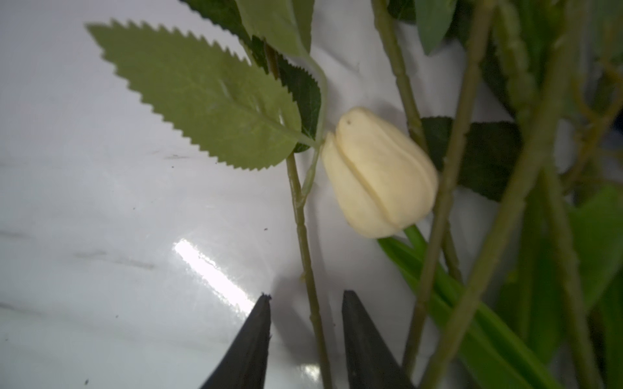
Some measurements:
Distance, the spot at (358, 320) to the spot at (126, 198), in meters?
About 0.119 meters.

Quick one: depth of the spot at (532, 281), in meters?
About 0.071 meters.

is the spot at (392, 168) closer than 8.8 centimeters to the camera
Yes.

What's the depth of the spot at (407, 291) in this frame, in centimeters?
About 9.2 centimeters.

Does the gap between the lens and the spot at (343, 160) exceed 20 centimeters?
No.

